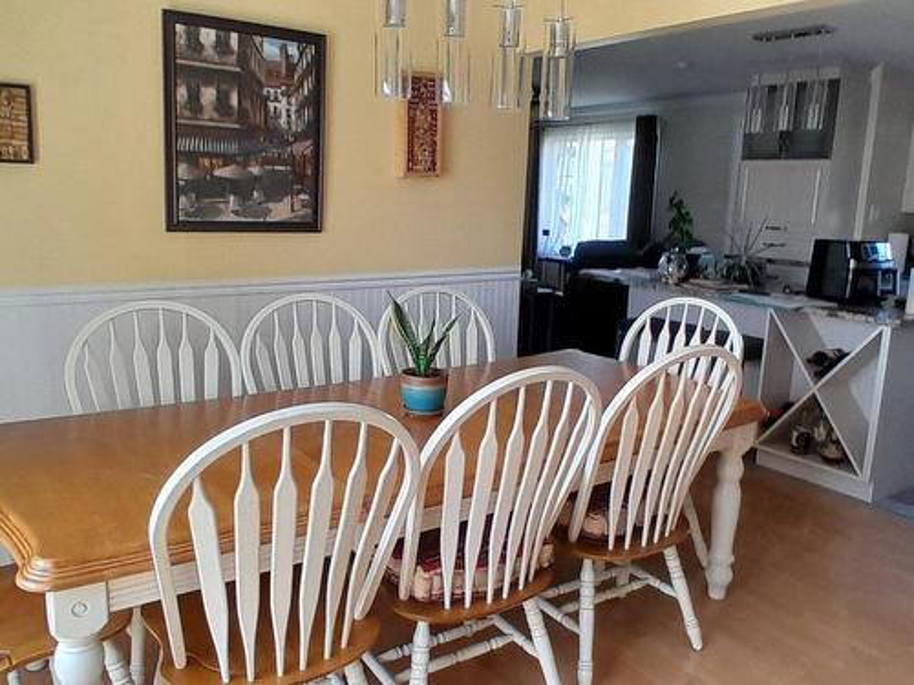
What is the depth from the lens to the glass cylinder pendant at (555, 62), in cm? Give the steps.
Edges: (560, 16), (554, 121)
Real size parallel to the image plane ≈ 31.6 cm
Apparent size = √((560 - 554)² + (121 - 16)²) = 105 px
Focal length ≈ 770 px
Depth = focal length · real size / apparent size = 770 · 31.6 / 105 = 231.7 cm
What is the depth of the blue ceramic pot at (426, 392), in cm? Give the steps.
Edges: (433, 368), (433, 416)
Real size parallel to the image plane ≈ 12.3 cm
Apparent size = 416 - 368 = 48 px
Depth = focal length · real size / apparent size = 770 · 12.3 / 48 = 197.3 cm
